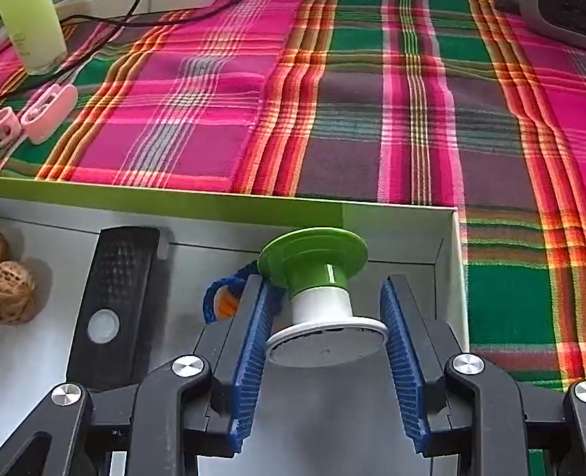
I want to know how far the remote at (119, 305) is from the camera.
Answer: 5.2in
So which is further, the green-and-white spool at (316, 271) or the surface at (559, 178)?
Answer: the surface at (559, 178)
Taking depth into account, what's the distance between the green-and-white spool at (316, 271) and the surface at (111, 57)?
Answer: 10.5in
